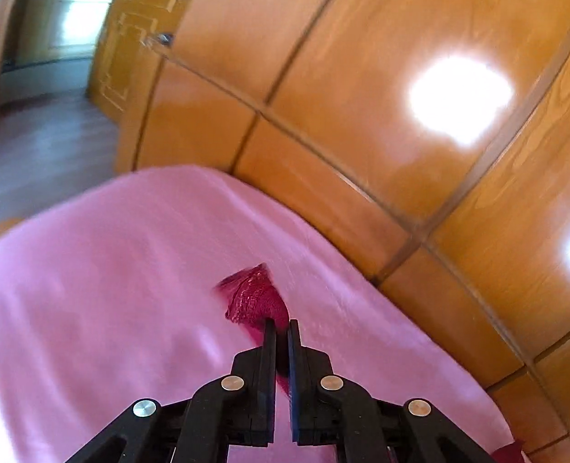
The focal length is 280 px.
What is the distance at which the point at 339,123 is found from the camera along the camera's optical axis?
484 mm

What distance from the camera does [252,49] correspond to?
0.500 meters

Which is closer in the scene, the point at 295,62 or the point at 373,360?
the point at 373,360

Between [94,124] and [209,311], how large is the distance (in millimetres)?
1924

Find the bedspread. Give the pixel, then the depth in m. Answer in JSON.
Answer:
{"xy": [98, 274], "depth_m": 0.252}

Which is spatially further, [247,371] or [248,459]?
[248,459]

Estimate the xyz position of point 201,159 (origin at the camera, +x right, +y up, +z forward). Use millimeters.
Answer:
(-214, 189, 688)

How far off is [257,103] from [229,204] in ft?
0.838

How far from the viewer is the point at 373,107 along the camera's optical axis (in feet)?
1.445

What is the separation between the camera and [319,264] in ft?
1.451

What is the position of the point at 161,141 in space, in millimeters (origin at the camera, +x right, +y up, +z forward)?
(-372, 280, 762)

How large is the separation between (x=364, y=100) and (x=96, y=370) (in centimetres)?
53.7

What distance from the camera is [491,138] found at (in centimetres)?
34.4

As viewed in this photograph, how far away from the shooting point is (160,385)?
0.680 feet

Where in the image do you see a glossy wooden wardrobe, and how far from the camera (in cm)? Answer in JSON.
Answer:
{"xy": [417, 113], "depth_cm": 40.2}

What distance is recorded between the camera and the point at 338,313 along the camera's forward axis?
0.384 metres

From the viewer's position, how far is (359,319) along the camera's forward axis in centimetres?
39.6

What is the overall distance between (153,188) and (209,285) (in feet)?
0.594

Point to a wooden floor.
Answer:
[29, 160]

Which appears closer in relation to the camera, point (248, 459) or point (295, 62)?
point (248, 459)

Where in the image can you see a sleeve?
(253, 296)
